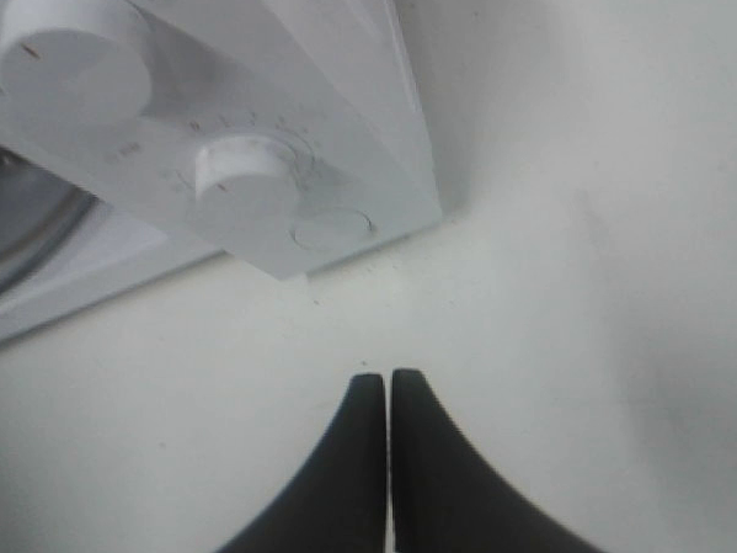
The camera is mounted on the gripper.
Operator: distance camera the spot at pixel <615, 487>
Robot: 23.6 cm
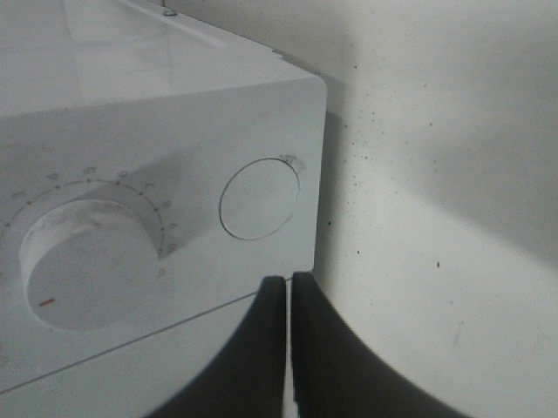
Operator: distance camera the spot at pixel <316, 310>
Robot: 9.6 cm
